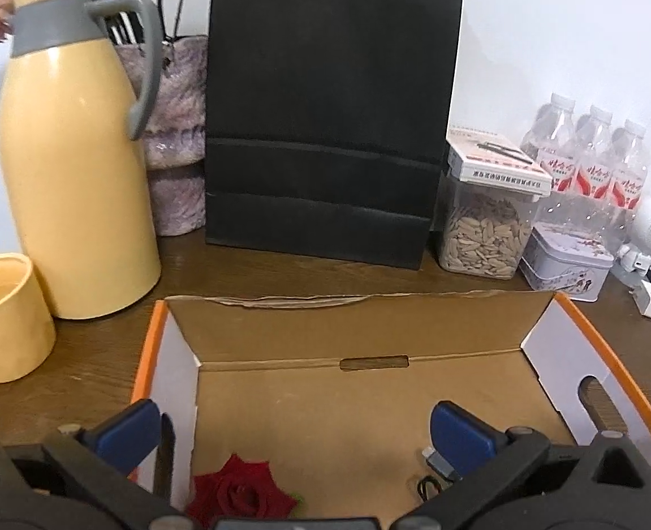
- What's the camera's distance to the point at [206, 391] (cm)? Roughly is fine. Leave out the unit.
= 29
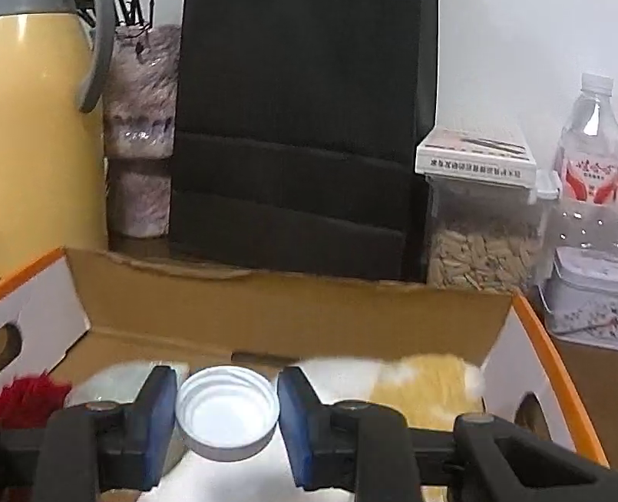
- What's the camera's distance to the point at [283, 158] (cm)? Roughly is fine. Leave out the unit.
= 54
